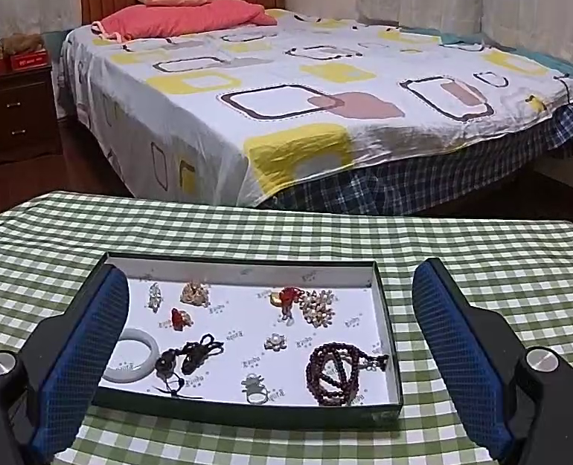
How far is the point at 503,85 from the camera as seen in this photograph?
50.25 inches

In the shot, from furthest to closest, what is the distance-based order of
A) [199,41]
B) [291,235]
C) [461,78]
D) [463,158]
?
[199,41] > [461,78] > [463,158] > [291,235]

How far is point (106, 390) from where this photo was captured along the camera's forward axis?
360 millimetres

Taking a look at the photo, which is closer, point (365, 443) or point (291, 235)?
point (365, 443)

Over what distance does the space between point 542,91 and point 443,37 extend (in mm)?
713

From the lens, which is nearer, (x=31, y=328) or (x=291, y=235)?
(x=31, y=328)

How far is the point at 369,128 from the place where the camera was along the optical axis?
866mm

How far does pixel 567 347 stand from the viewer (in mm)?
426

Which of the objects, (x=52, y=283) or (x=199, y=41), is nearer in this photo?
(x=52, y=283)

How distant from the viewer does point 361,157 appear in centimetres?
85.8

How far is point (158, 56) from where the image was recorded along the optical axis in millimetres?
1538

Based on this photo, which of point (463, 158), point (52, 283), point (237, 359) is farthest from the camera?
point (463, 158)

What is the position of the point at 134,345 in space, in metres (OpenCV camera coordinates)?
(-0.157, 0.123, 0.453)

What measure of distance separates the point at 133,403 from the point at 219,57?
131.8cm

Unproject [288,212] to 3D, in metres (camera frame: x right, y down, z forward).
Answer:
(0.003, -0.033, 0.740)

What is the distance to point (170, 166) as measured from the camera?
40.16 inches

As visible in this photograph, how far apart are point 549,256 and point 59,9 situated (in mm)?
2517

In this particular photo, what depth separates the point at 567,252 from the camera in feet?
1.94

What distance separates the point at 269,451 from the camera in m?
0.35

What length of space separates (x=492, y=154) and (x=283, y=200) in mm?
684

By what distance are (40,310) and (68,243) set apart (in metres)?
0.18

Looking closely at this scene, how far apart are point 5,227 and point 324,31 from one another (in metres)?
1.78

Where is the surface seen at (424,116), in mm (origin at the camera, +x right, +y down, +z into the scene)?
(323, -260, 1004)
